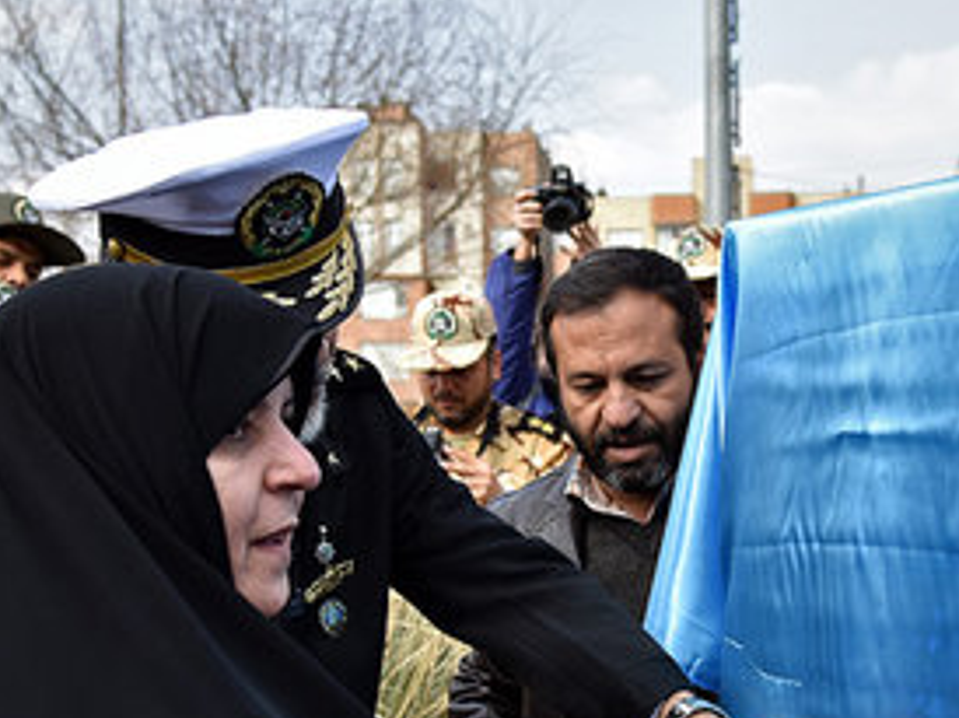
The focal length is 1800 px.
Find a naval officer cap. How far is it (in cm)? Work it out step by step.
Position in the image: (229, 201)
Endpoints: (29, 187), (348, 218)
Apparent span = √((348 − 29)² + (218 − 187)²) = 321 px
Physical span ≈ 27.5 cm
Distance = focal length × physical span / apparent span = 1800 × 27.5 / 321 = 154.2 cm
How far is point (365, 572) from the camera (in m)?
1.663
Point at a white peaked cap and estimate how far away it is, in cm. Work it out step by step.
Position in the image: (201, 166)
Endpoints: (29, 197), (365, 127)
Apparent span = √((365 − 29)² + (197 − 127)²) = 343 px
Physical span ≈ 29.1 cm
Distance = focal length × physical span / apparent span = 1800 × 29.1 / 343 = 152.7 cm
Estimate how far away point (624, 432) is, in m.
1.903
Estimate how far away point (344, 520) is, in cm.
165.3
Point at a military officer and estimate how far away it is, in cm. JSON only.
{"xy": [386, 460], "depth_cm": 167.5}
